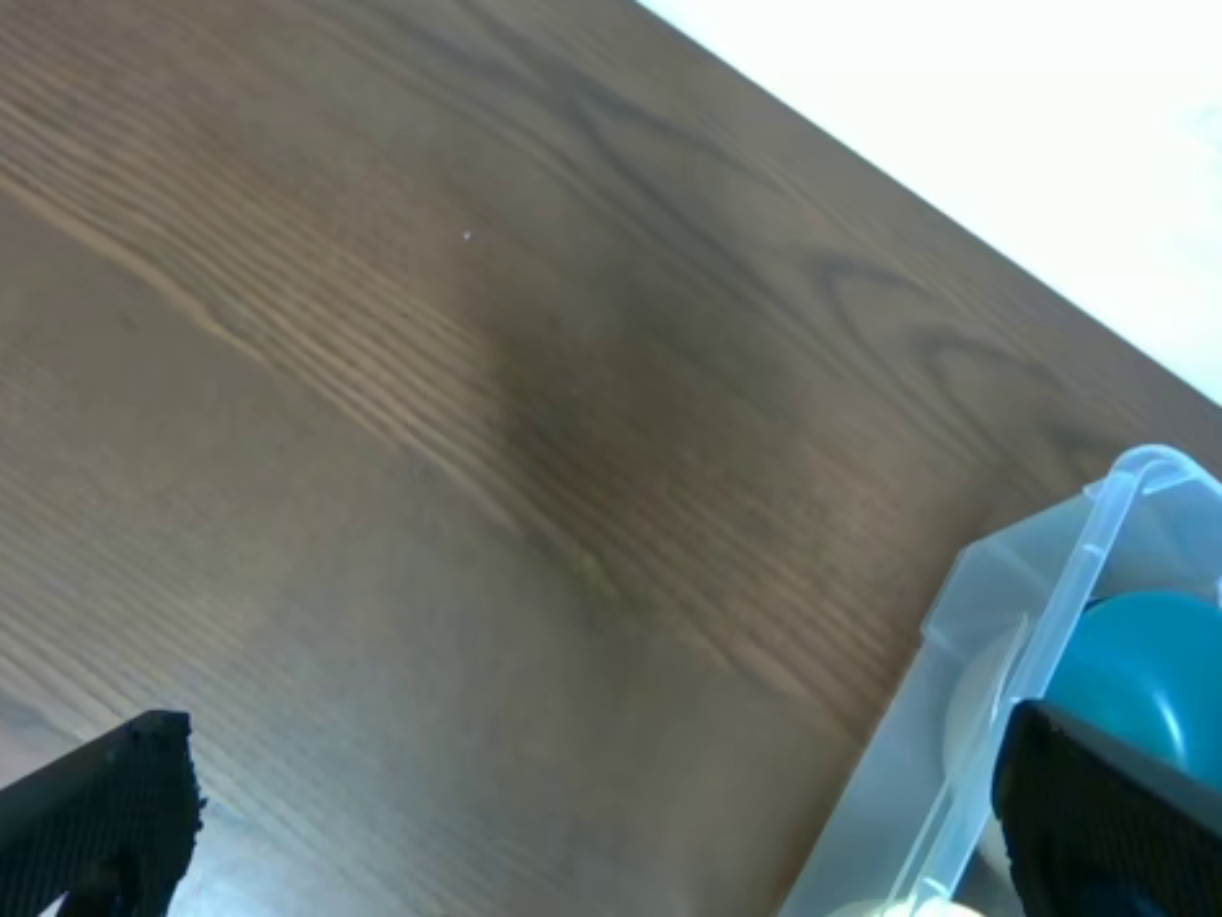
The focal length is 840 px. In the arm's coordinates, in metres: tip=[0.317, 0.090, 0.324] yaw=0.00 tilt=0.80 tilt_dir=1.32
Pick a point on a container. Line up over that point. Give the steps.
Container: at (1156, 530)
Where the gripper would land: (400, 726)
Offset right in the image ≈ 0.349 m
Offset up in the image ≈ 0.095 m
Image right, in the arm's axes = (cos(yaw), sin(yaw)) = (cos(0.00), sin(0.00)) = (1.000, 0.000)
Image up, in the arm's axes = (-sin(yaw), cos(yaw)) = (0.000, 1.000)
Move = offset right × image right + offset up × image up = 0.349 × (1.000, 0.000) + 0.095 × (0.000, 1.000) = (0.349, 0.095) m
Target = tip + move = (0.317, 0.090) + (0.349, 0.095) = (0.666, 0.185) m
Distance to move = √(0.349² + 0.095²) = 0.362 m
Lined up already (within 0.02 m)? 0.362 ≥ 0.02, so no
